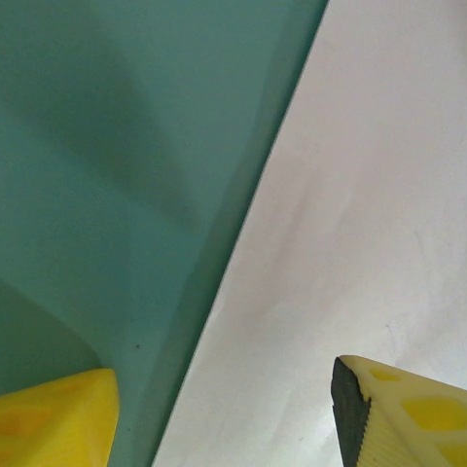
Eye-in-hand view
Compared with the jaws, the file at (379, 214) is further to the right in the image.
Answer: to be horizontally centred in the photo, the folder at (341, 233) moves left.
